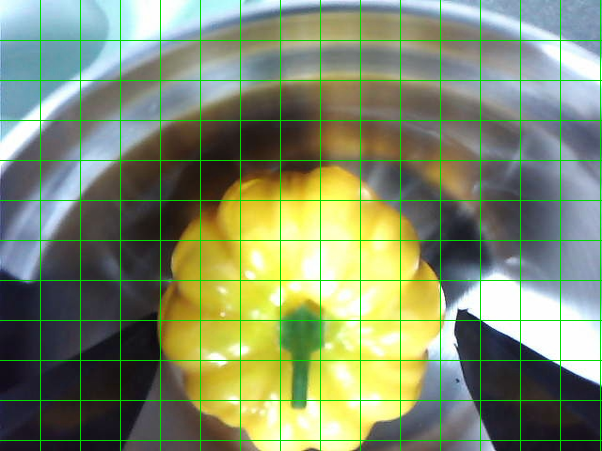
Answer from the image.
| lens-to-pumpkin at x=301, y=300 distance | 9.8 cm. |
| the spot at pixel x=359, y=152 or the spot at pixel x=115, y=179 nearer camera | The spot at pixel x=115, y=179. |
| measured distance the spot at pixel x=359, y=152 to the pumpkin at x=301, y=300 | 6.2 cm. |
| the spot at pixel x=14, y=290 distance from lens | 10.3 cm. |
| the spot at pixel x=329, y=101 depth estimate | 12.2 cm. |
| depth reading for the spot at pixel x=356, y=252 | 9.8 cm. |
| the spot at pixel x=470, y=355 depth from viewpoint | 11.0 cm. |
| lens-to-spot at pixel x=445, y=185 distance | 15.2 cm. |
